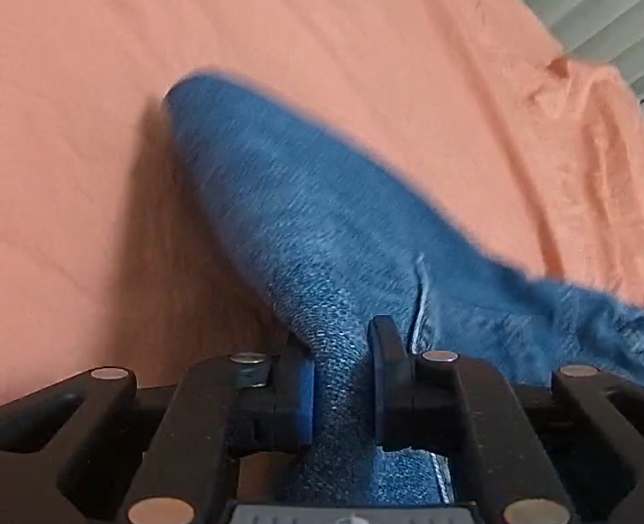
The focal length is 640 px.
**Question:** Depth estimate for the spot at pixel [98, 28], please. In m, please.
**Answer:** 0.221 m

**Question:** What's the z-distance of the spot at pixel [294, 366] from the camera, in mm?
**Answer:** 114 mm

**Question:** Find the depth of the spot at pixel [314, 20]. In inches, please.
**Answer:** 15.3 in

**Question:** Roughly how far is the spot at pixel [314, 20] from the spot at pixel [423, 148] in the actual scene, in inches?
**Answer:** 4.4 in

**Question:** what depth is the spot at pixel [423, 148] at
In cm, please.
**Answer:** 42.3 cm

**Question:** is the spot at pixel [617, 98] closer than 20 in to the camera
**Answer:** no

